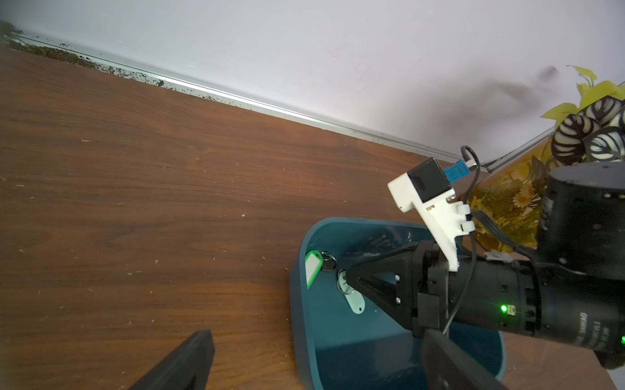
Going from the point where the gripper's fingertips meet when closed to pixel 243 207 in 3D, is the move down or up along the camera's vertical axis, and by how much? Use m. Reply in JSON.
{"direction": "up", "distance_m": 0.053}

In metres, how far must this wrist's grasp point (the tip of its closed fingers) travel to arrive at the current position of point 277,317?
0.145

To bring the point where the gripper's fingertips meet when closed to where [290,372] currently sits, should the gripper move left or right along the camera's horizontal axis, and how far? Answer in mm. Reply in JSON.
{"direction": "left", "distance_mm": 21}

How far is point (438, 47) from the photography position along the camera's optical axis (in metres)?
0.334

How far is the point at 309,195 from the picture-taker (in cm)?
31.6

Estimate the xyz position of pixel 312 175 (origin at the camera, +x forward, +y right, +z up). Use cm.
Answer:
(33.7, 0.0, 4.9)

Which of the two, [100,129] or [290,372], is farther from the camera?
[100,129]

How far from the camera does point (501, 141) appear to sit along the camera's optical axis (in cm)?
54.9

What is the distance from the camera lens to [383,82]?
14.71 inches

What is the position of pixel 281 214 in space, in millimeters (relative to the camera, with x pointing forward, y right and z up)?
(282, -40, -6)

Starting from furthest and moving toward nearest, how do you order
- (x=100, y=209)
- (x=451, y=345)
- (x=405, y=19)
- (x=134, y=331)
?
(x=405, y=19) > (x=100, y=209) > (x=134, y=331) > (x=451, y=345)

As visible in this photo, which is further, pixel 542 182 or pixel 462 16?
pixel 542 182

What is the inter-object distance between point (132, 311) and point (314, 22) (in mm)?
358

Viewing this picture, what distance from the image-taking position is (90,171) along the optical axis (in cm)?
21.4

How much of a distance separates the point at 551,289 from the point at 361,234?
0.152 meters

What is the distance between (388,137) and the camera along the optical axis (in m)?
0.480

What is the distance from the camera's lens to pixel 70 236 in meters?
0.186

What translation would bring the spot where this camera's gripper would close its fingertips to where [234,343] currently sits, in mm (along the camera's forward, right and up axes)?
(105, -72, -63)

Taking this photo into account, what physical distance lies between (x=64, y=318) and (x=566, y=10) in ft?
2.171

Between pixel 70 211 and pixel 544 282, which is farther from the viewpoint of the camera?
pixel 70 211

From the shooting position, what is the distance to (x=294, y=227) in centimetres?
28.1

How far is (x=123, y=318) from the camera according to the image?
17.7 centimetres

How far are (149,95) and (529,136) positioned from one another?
2.592 ft

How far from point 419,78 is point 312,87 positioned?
0.603ft

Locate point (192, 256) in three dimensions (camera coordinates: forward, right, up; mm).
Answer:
(218, -119, -43)

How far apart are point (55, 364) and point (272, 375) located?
156 millimetres

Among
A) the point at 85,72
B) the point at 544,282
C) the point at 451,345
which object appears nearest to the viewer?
the point at 451,345
